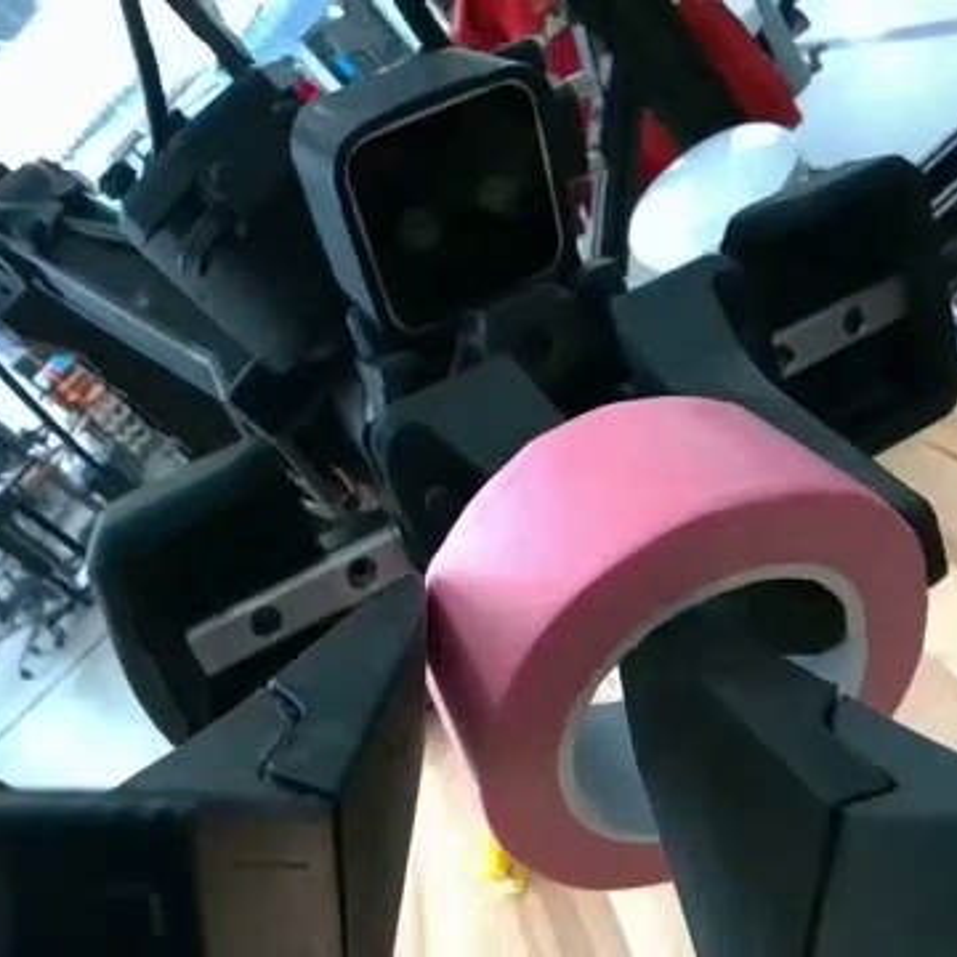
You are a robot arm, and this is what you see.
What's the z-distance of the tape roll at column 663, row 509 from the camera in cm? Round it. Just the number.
9
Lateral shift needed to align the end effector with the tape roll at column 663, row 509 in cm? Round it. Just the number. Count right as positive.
1
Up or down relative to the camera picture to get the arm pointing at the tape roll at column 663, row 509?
up
